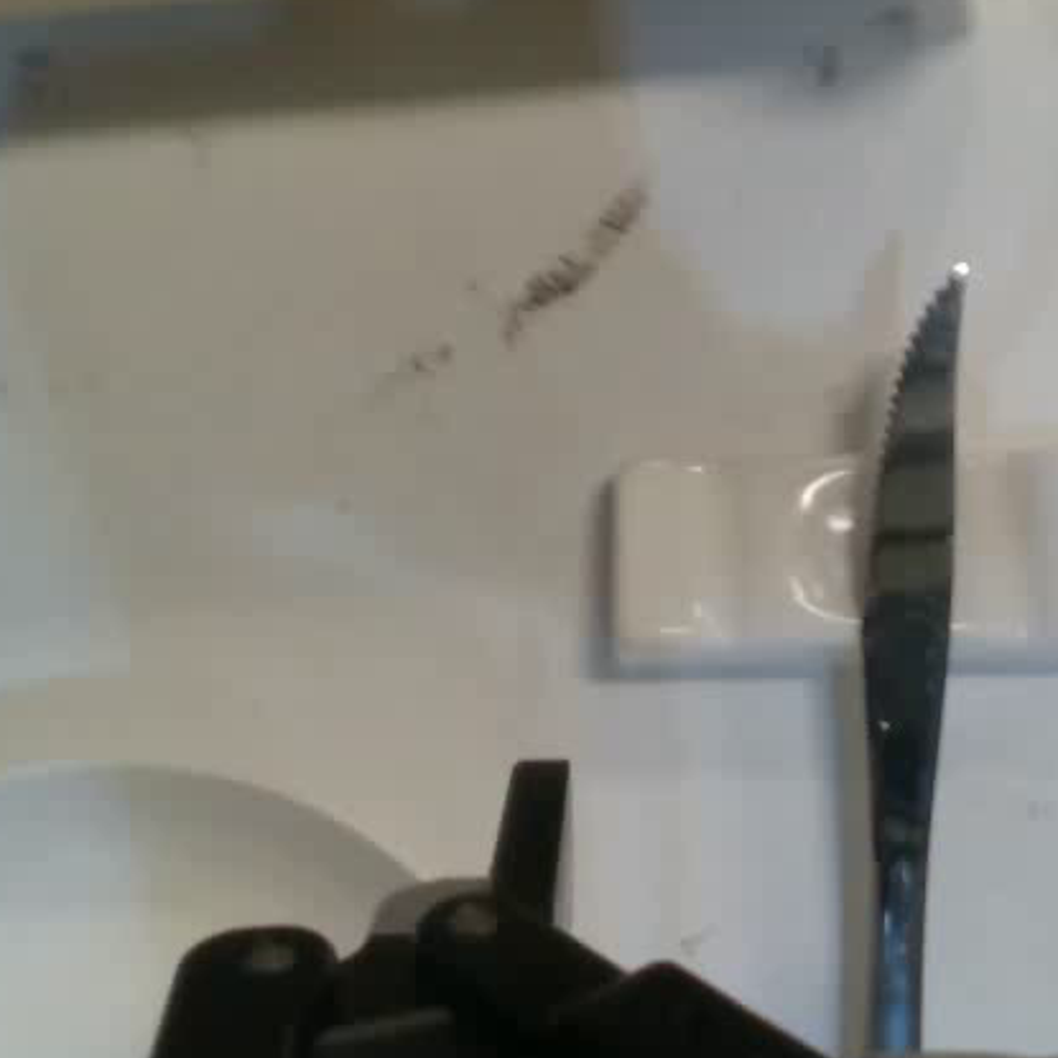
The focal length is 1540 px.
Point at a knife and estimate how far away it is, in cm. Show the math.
Position in the image: (911, 659)
Endpoints: (861, 658), (948, 661)
Size in the image = √((948 − 861)² + (661 − 658)²) = 87 px
Physical size ≈ 1.6 cm
Distance from the camera = focal length × physical size / size in the image = 1540 × 1.6 / 87 = 28.3 cm
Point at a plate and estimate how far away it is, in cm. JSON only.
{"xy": [36, 939], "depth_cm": 28.9}
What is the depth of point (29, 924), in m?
0.289
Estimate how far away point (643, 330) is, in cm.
31.7
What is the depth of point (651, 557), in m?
0.293
